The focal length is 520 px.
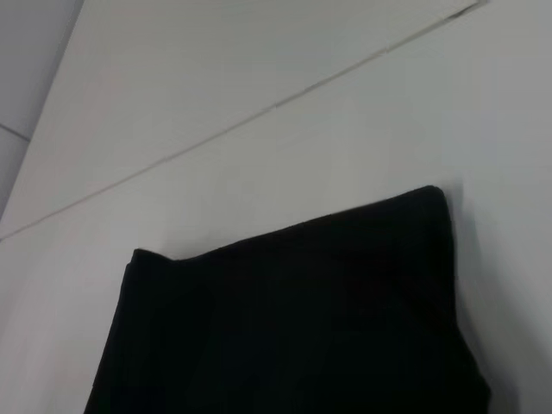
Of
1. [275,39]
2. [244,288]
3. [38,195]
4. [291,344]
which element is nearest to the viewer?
[291,344]

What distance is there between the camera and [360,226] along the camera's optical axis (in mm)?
282

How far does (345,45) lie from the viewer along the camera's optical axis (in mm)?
371

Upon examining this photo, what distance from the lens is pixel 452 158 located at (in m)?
0.27

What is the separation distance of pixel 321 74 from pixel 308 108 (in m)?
0.03

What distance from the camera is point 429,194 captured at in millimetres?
262

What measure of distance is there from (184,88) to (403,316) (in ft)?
1.19

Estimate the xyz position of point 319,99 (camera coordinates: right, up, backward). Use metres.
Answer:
(0.027, 0.076, -0.366)

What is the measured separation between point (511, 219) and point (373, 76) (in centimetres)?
14.4

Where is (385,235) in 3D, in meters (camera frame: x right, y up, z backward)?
(0.054, -0.014, -0.269)

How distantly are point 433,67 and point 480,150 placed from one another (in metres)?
0.07

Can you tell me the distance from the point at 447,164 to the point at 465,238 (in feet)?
0.14

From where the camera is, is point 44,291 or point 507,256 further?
point 44,291

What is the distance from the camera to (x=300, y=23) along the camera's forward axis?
424mm

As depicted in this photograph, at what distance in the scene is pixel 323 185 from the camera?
326 mm

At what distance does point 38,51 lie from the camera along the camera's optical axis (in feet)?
2.91

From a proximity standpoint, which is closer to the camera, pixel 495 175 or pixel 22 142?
pixel 495 175

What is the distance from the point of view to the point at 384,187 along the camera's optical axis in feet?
0.96

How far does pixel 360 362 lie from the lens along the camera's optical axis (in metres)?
0.24

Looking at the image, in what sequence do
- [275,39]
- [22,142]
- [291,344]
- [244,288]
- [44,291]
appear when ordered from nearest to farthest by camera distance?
[291,344]
[244,288]
[275,39]
[44,291]
[22,142]

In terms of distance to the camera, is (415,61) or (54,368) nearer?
(415,61)

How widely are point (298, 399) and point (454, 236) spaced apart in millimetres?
110

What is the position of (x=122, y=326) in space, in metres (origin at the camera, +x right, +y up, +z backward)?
(-0.108, -0.080, -0.357)
